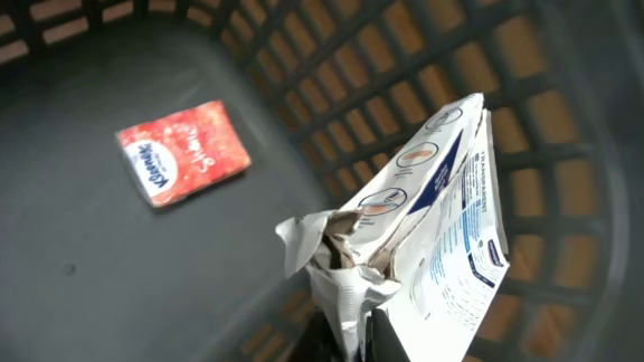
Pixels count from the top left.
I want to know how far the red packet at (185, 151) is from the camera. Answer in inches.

9.8 in

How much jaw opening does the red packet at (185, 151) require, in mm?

72 mm

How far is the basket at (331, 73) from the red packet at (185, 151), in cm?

11.5 cm

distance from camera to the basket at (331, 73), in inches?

8.8 in

